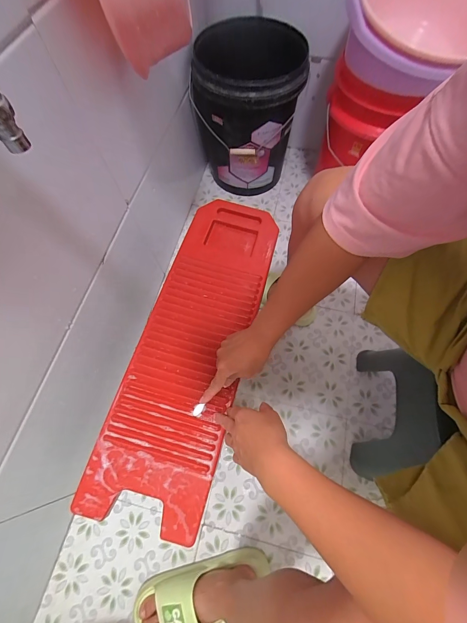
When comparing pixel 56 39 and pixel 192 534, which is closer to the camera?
pixel 192 534

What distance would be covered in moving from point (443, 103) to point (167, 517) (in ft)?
1.890

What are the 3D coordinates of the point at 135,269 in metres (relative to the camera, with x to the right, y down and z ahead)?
(-0.291, -0.124, 0.804)

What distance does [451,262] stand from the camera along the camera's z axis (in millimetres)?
330

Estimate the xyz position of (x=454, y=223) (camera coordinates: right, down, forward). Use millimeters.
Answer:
(198, -79, 238)

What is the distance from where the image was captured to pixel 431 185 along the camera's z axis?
0.706ft

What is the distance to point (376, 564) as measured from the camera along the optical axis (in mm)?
211

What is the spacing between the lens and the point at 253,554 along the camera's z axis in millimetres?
591

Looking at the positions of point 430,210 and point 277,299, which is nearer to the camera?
point 430,210

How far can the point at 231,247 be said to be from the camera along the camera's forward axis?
609 millimetres

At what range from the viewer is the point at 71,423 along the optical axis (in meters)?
0.673

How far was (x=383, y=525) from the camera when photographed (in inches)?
9.07

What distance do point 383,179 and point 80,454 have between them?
829mm

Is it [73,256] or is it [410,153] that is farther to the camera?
[73,256]

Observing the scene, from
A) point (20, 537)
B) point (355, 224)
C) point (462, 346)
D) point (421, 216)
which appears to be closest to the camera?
point (421, 216)

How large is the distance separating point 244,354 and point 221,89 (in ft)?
2.260

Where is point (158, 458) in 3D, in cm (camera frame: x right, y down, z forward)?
(-12.1, 23.9, 43.9)

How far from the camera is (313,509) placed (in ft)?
0.803

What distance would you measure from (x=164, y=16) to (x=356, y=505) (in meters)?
0.624

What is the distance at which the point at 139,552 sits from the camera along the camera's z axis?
60.8cm

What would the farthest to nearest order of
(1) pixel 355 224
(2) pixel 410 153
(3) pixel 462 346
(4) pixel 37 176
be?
(4) pixel 37 176 → (3) pixel 462 346 → (1) pixel 355 224 → (2) pixel 410 153

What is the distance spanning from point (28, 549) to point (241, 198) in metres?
1.118

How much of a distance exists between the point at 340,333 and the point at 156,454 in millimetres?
592
